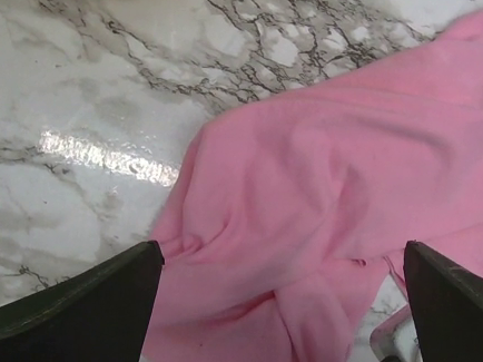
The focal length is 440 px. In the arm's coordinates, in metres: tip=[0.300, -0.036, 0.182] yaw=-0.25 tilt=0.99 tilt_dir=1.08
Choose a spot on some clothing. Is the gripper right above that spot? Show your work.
Clothing: at (450, 145)
Spot straight below the gripper: (212, 242)
Gap right in the image ≈ 0.168 m
Gap up in the image ≈ 0.070 m
Image right, in the arm's axes = (cos(yaw), sin(yaw)) = (cos(-0.25), sin(-0.25)) = (0.969, -0.247)
Image up, in the arm's axes = (-sin(yaw), cos(yaw)) = (0.247, 0.969)
Move = gap right * image right + gap up * image up = 0.168 * (0.969, -0.247) + 0.070 * (0.247, 0.969) = (0.180, 0.026) m
Target = tip + move = (0.300, -0.036) + (0.180, 0.026) = (0.480, -0.010) m
Distance to move = sqrt(0.180^2 + 0.026^2) = 0.182 m
Lined up (within 0.02 m)? 0.182 >= 0.02, so no
